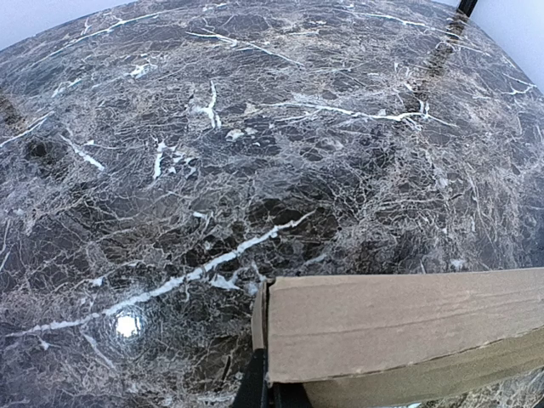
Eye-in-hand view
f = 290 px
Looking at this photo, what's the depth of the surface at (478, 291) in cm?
10.5 cm
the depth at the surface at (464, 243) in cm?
21.5 cm
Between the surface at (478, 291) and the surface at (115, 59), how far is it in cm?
42.1 cm
